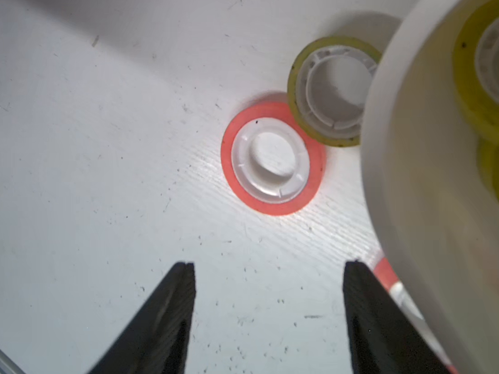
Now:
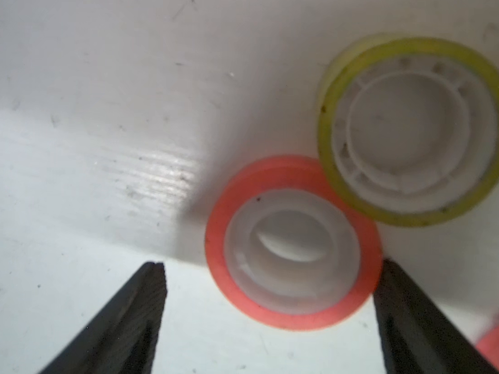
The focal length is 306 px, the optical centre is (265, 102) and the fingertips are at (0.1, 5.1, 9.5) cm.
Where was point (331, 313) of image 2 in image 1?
[286, 206]
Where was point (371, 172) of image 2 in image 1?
[319, 114]
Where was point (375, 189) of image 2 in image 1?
[318, 123]
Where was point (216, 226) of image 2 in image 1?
[229, 134]
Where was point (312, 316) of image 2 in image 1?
[275, 205]
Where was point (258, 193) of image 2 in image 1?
[256, 118]
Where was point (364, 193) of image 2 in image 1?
[310, 122]
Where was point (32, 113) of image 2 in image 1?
[143, 50]
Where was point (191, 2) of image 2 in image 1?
[240, 1]
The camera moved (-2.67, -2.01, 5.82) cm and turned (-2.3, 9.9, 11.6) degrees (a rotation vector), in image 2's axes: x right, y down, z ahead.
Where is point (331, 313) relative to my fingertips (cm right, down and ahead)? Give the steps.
In image 1: (286, 206)
Lens distortion: small
With the camera's turn undone = (286, 206) rotated by (2.3, -9.9, -11.6) degrees = (252, 191)
Shift in y = 191 − 313 = -122 px
Pixels from centre = 191 − 102 = 89 px
Depth = (focal length × move down − pixels from centre × move ahead) / shift = (306 × (-2.01) − 89 × 5.82) / (-122) = (-615.06 − 517.98) / (-122) = -1133.04 / (-122) = 9.3 cm
Right of the camera ≈ 2.0 cm
Down from the camera ≈ 6.0 cm
From the fingertips = (right, down, depth) − fingertips = (2.0, 6.0, 9.3) − (0.1, 5.1, 9.5) = (1.9, 0.9, -0.2) cm
Between the fingers? yes
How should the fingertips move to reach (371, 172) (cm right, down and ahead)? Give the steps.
In image 1: (319, 114)
Lens distortion: small
With the camera's turn undone = (319, 114) rotated by (2.3, -9.9, -11.6) degrees = (266, 96)
Shift in x = 266 − 371 = -105 px
Pixels from centre = 266 − 265 = 1 px
Depth = (focal length × move right − pixels from centre × move ahead) / shift = (306 × (-2.67) − 1 × 5.82) / (-105) = (-817.02 − 5.82) / (-105) = -822.84 / (-105) = 7.8 cm
Right of the camera = (x − centre x) × depth / focal length = (371 − 265) × 7.8 / 306 = 2.7 cm
Down from the camera = (y − centre y) × depth / focal length = (172 − 102) × 7.8 / 306 = 1.8 cm
From the fingertips = (right, down, depth) − fingertips = (2.7, 1.8, 7.8) − (0.1, 5.1, 9.5) = (2.6, -3.3, -1.7) cm
Between the fingers? no
